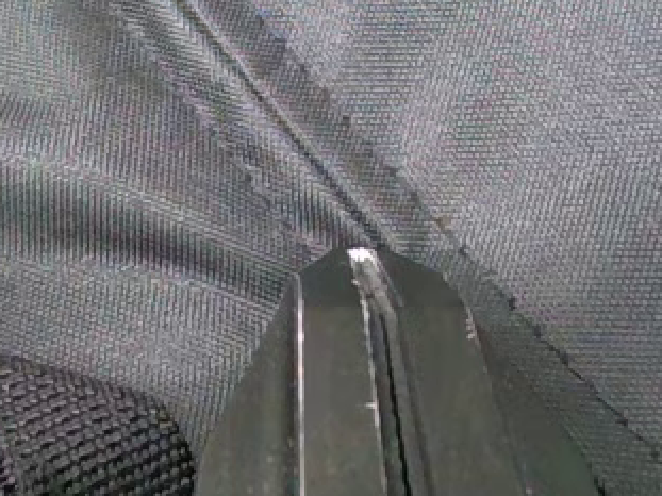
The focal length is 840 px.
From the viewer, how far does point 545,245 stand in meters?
0.10

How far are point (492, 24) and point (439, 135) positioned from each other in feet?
0.05

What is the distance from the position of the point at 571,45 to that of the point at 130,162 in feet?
0.18

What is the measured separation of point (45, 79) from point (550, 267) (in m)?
0.07

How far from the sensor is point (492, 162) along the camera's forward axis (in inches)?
3.94

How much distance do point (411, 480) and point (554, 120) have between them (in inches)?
2.05

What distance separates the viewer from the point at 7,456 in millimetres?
81

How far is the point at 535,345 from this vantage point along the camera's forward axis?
95mm

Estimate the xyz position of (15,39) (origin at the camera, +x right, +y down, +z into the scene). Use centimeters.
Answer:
(-4.4, -2.9, 11.2)

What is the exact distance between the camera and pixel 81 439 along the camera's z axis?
87 millimetres

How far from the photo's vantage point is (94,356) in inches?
3.89

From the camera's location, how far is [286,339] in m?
0.08

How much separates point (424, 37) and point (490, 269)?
3.1 cm

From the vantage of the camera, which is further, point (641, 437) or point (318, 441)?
point (641, 437)

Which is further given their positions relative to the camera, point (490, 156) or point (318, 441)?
point (490, 156)

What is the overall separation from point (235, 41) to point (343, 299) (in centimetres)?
4.6

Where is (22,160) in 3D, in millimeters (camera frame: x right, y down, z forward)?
(-39, -11, 104)

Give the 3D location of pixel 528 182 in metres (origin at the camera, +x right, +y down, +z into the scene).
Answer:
(0.023, -0.008, 0.098)

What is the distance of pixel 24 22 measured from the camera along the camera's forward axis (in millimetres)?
113

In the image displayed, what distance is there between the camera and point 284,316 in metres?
0.08

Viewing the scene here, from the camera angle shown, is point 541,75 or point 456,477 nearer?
point 456,477
